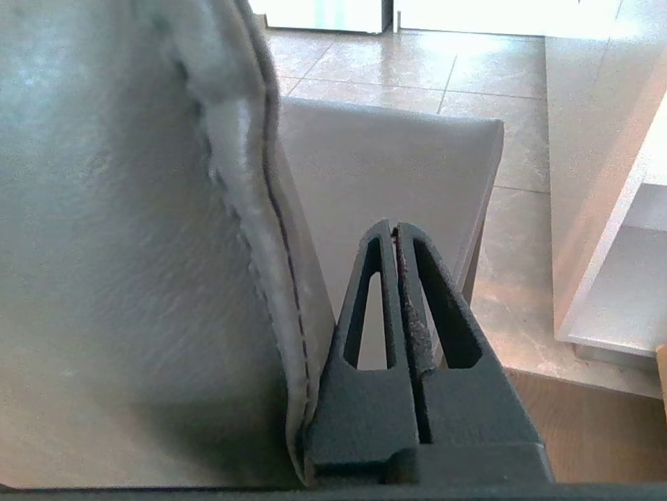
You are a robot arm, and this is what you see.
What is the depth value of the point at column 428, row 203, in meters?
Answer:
around 0.347 m
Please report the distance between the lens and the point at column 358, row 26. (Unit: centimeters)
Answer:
around 220.8 cm
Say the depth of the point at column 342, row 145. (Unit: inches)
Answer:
around 15.8 in
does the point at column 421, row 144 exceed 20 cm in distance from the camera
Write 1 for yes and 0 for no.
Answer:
1
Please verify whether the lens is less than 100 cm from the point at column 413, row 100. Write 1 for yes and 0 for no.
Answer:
0
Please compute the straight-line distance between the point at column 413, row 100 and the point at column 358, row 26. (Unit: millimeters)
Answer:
around 762 mm
